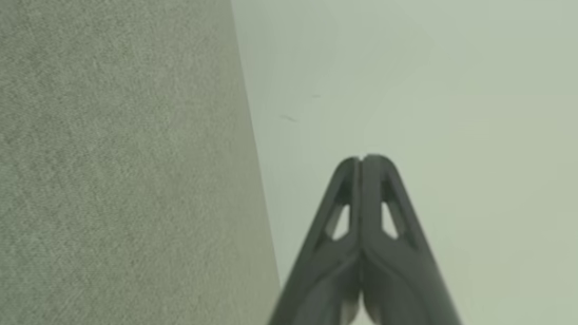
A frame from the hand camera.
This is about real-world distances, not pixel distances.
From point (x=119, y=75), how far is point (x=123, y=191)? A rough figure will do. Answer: 6 cm
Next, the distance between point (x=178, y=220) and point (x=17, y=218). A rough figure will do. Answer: 14 cm
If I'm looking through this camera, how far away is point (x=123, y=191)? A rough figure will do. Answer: 28 cm
